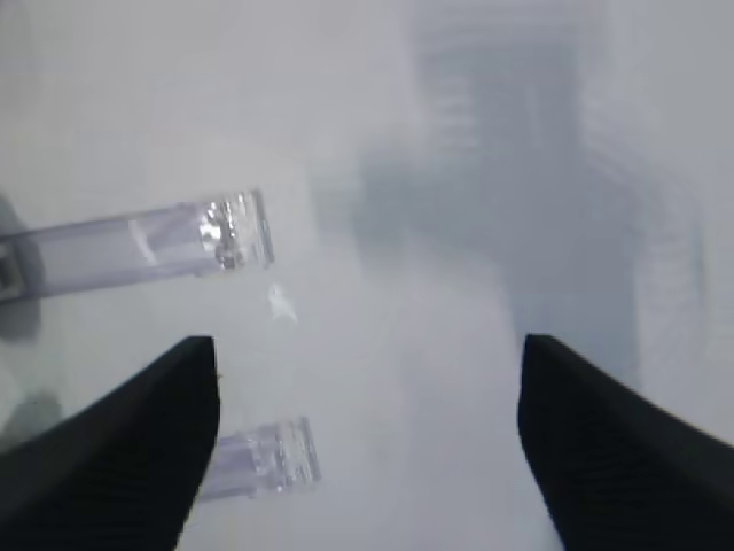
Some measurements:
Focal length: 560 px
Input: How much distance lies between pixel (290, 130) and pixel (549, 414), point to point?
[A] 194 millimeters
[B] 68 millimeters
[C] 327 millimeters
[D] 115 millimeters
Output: [A] 194 millimeters
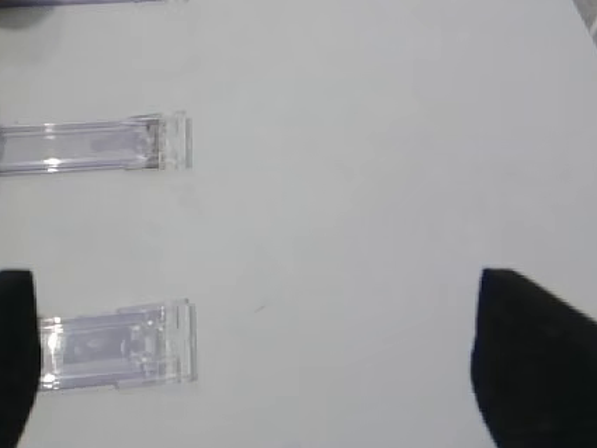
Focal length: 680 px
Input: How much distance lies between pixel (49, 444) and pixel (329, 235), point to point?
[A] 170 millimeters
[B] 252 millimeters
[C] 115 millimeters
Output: [A] 170 millimeters
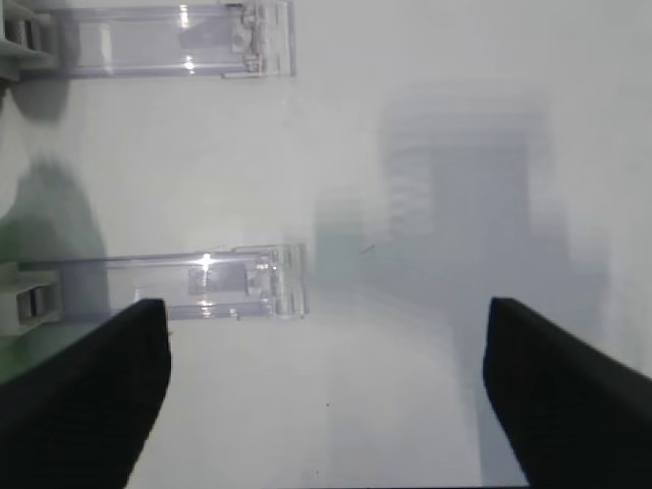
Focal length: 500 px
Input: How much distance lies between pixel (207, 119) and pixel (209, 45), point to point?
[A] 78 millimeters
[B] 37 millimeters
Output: [B] 37 millimeters
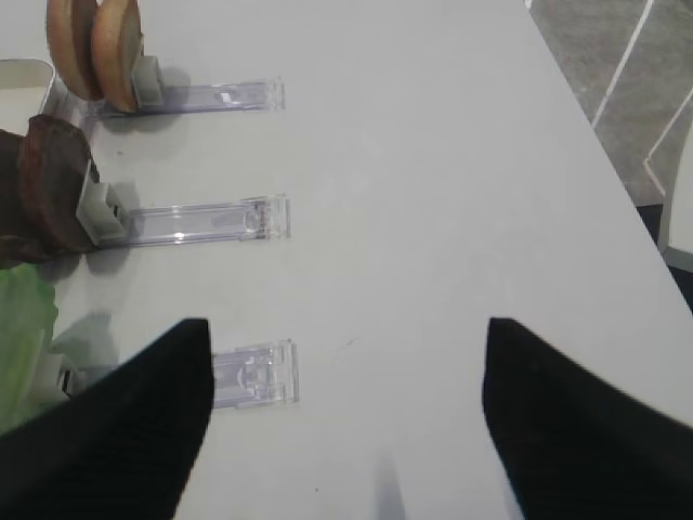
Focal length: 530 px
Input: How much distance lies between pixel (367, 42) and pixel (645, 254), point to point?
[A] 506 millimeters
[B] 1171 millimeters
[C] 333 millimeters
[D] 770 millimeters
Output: [C] 333 millimeters
